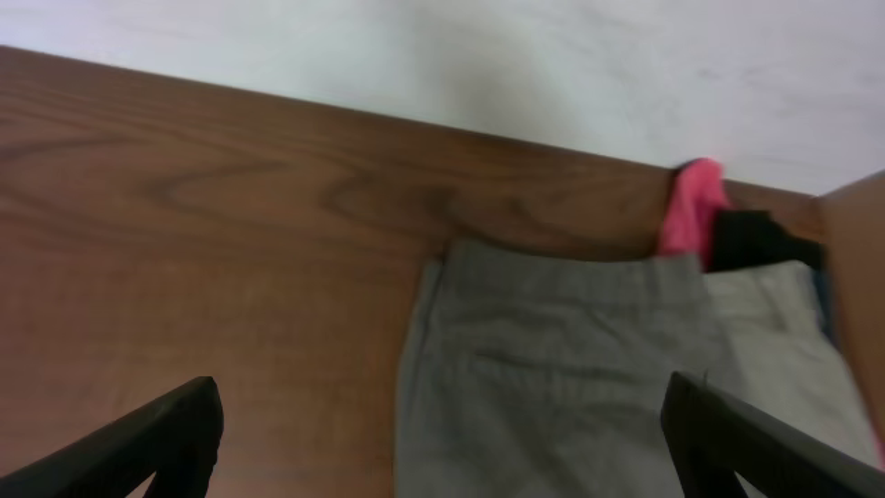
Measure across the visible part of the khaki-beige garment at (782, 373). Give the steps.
Physical size ≈ 8.0 cm
Endpoints: (745, 387), (839, 353)
Size in the image = sqrt((839 - 745)^2 + (387 - 353)^2) = 100 px
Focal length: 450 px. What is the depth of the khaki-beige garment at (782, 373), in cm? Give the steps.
Depth = focal length * physical size / size in the image = 450 * 8.0 / 100 = 36.0 cm
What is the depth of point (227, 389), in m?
0.312
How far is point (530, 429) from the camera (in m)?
0.347
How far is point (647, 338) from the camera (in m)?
0.364
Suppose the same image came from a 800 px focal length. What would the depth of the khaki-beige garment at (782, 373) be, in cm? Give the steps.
Depth = focal length * physical size / size in the image = 800 * 8.0 / 100 = 64.0 cm
